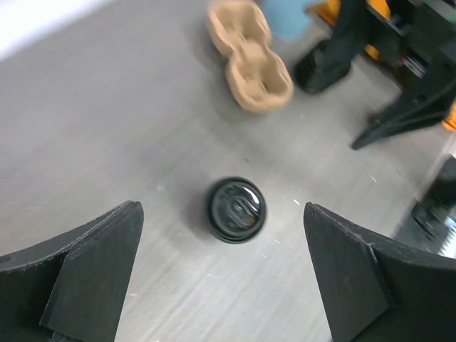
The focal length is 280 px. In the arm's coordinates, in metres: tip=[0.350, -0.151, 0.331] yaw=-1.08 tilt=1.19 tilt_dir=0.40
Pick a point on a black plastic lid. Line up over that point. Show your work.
Black plastic lid: pixel (235, 202)
Going straight down, the gripper lands at: (180, 242)
Gap right in the picture: about 0.060 m
Gap up in the picture: about 0.045 m
Picture right, in the arm's axes = (cos(yaw), sin(yaw)) = (cos(-1.08), sin(-1.08)) = (0.471, -0.882)
Picture up, in the arm's axes = (-sin(yaw), cos(yaw)) = (0.882, 0.471)
Move = gap right * picture right + gap up * picture up = 0.060 * (0.471, -0.882) + 0.045 * (0.882, 0.471) = (0.068, -0.032) m
Target = tip + move = (0.350, -0.151) + (0.068, -0.032) = (0.418, -0.183) m
Length of the move = sqrt(0.068^2 + (-0.032)^2) = 0.075 m
Lined up already (within 0.02 m)? 0.075 >= 0.02, so no
